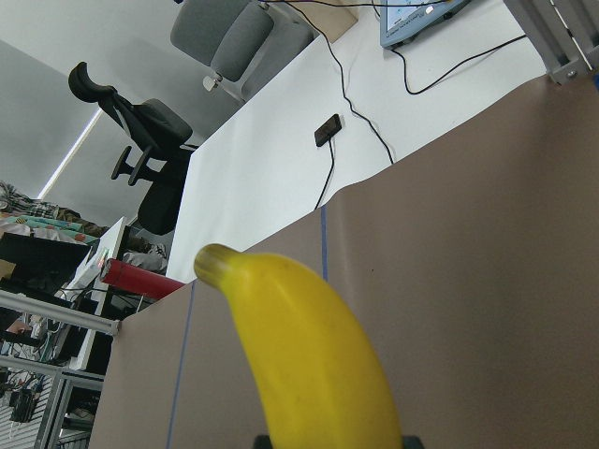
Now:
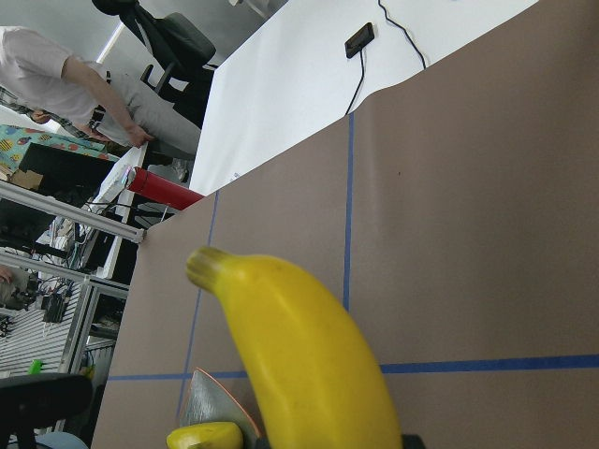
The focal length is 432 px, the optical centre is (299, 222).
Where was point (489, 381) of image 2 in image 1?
out of view
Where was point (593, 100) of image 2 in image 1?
[550, 203]
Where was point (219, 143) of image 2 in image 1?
[196, 227]
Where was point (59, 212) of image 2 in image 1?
[28, 309]
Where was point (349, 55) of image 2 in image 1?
[319, 144]
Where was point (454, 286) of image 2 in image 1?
[436, 393]
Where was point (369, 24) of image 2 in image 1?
[336, 116]
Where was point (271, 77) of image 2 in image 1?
[246, 163]
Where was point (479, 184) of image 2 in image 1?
[451, 284]
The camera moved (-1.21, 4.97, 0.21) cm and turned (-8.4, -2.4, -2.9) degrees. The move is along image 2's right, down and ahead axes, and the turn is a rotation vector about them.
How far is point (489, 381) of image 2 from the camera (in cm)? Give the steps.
In image 1: out of view, so can't triangulate
Estimated depth: about 40.1 cm
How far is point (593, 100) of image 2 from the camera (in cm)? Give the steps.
In image 1: (550, 203)
Lens distortion: small
With the camera's turn undone = (550, 203) rotated by (8.4, 2.4, 2.9) degrees = (581, 151)
Shift in y = 151 - 100 = 51 px
Pixels from centre = 151 - 222 = -71 px
Depth = (focal length * move down - pixels from centre * move ahead) / shift = (432 * 4.97 - (-71) * 0.21) / 51 = (2147.04 - (-14.91)) / 51 = 2161.95 / 51 = 42.4 cm
